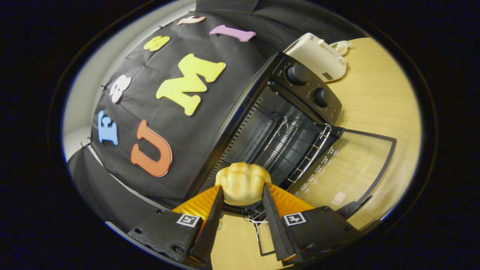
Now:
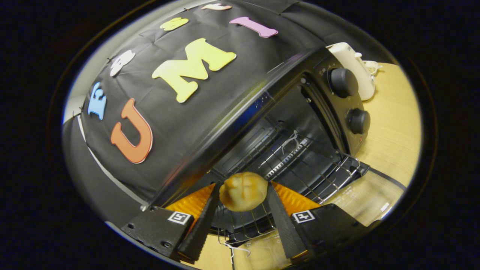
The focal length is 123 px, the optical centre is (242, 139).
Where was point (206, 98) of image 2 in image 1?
[210, 107]
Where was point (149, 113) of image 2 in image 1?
[163, 130]
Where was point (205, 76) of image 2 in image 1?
[204, 88]
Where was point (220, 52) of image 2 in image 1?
[211, 64]
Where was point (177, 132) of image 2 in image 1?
[193, 141]
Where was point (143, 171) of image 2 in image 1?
[167, 182]
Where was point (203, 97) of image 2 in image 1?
[207, 107]
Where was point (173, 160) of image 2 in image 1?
[194, 166]
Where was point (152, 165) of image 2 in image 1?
[175, 175]
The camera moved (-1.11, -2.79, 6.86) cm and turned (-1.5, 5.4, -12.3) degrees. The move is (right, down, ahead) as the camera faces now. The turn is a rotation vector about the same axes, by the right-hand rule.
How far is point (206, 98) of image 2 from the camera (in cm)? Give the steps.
Match in image 1: (210, 107)
Lens distortion: too large to triangulate
Depth by eye ≈ 45.2 cm
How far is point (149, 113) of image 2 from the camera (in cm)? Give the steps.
Match in image 1: (163, 130)
Lens distortion: too large to triangulate
Depth by eye ≈ 44.2 cm
